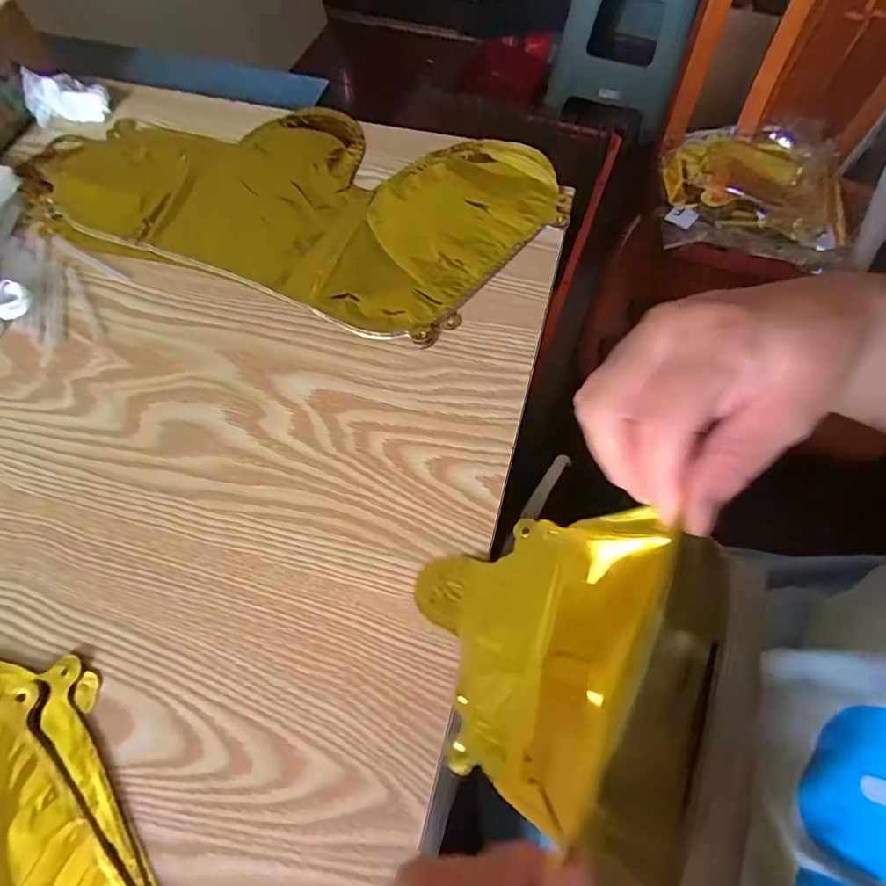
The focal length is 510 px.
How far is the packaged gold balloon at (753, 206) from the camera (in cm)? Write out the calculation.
Endpoints: (663, 197), (841, 197)
Real size ≈ 26.7 cm
Size in pixels = 841 - 663 = 178 px
Depth = focal length × real size / size in pixels = 510 × 26.7 / 178 = 76.5 cm
